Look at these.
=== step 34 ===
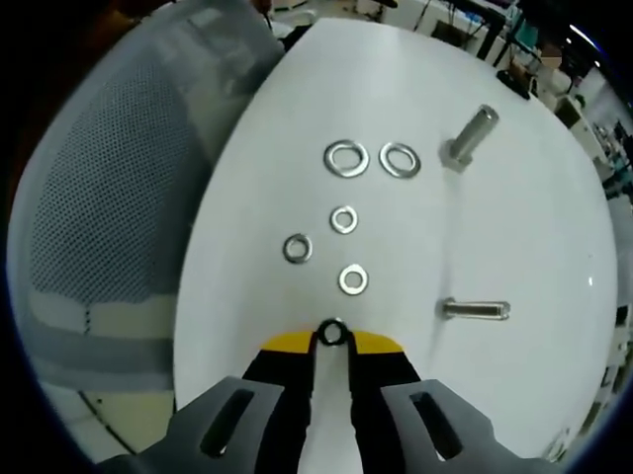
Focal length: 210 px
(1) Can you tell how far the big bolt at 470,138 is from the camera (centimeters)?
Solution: 12.0
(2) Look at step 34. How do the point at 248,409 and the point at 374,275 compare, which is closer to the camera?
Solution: point at 248,409
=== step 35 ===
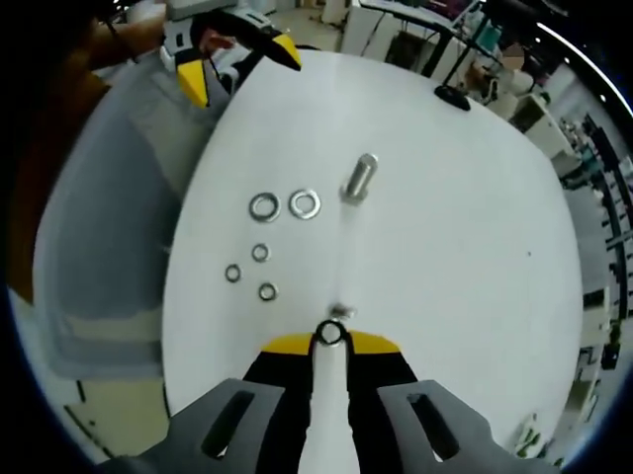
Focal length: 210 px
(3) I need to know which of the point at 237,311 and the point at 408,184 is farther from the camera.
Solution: point at 408,184
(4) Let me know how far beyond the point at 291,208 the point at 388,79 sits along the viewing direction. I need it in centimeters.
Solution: 12.0
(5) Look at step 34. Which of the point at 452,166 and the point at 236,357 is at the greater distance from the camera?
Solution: point at 452,166
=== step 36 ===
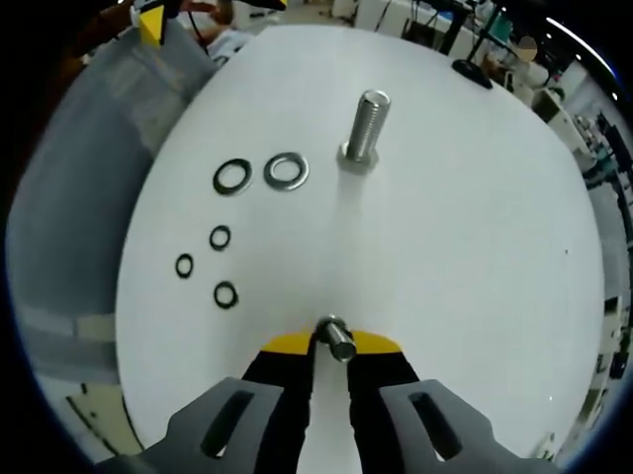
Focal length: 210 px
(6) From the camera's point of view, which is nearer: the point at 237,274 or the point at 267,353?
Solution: point at 267,353
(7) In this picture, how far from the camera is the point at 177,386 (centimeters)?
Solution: 10.4
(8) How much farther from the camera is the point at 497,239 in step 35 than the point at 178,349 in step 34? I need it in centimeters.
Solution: 14.0
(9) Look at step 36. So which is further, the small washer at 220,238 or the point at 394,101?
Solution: point at 394,101
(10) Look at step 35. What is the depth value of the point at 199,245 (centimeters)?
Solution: 20.5
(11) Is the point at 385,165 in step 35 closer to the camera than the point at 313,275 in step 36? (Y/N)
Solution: N
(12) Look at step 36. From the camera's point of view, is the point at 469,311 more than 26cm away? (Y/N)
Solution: N
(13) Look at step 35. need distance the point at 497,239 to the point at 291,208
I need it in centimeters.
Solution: 32.6
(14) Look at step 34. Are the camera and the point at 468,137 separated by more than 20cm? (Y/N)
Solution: N
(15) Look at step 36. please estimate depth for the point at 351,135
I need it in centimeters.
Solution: 13.7
